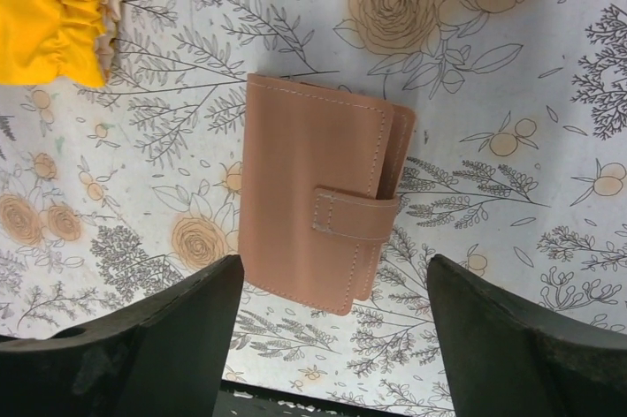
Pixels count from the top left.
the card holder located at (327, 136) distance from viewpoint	16.0 cm
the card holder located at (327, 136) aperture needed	7.4 cm
